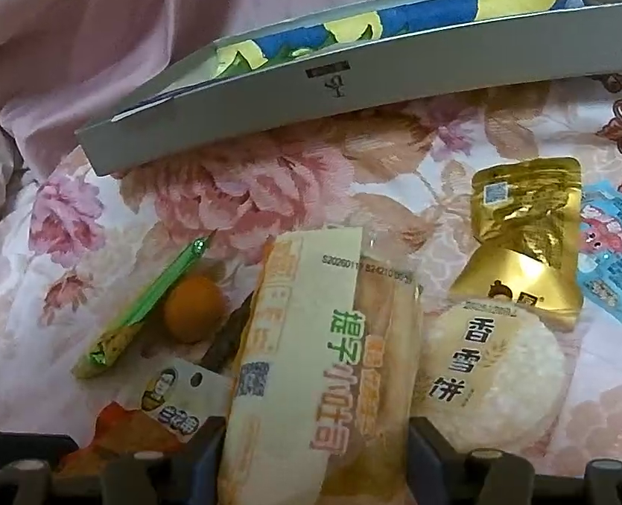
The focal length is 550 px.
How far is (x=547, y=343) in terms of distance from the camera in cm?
19.3

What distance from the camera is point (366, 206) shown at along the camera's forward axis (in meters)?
0.324

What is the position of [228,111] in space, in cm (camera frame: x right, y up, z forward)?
(-4.7, 8.0, 30.4)

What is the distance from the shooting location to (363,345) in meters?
0.128

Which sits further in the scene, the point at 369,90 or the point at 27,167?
the point at 27,167

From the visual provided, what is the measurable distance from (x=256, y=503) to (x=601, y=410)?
13.7 cm

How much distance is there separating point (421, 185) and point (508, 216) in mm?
66

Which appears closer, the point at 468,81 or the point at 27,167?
the point at 468,81

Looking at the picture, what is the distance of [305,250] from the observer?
0.141m

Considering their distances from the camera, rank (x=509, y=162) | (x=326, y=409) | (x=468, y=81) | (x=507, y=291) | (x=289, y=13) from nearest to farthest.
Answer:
(x=326, y=409) → (x=507, y=291) → (x=468, y=81) → (x=509, y=162) → (x=289, y=13)

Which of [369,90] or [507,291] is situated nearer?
[507,291]

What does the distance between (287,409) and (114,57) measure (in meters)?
0.515

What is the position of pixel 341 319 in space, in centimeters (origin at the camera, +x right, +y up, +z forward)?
(0.7, -1.6, 13.0)

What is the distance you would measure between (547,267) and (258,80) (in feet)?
0.574

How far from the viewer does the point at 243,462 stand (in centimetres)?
11.3

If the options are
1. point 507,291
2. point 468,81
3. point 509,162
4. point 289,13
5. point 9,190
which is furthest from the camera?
point 289,13

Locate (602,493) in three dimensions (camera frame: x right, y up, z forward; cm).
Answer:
(4.6, -3.7, 7.2)

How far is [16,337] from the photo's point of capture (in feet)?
1.151

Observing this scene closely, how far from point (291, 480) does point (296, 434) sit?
1.0 cm

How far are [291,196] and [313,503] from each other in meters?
0.249

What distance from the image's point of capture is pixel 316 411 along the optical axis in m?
0.119

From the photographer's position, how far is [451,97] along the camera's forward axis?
29.7cm

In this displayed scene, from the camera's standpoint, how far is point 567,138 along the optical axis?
11.09 inches
